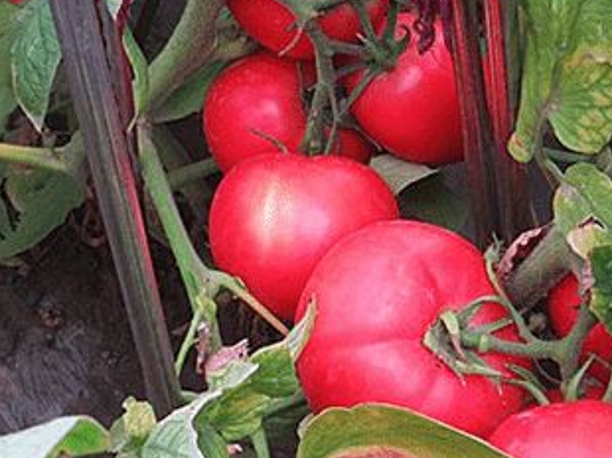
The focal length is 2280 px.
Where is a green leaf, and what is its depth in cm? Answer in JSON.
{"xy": [573, 2], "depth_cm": 84.0}
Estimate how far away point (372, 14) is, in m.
0.951
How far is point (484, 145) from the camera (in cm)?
87.8
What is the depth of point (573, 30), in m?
0.842
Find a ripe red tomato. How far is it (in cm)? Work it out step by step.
Pixel: (395, 326)
Endpoints: (332, 249), (492, 429)
Span in pixels = √((492 - 332)² + (429 - 249)²) = 241 px
Real span ≈ 8.8 cm
Depth = focal length × real span / span in pixels = 2280 × 8.8 / 241 = 83.3 cm
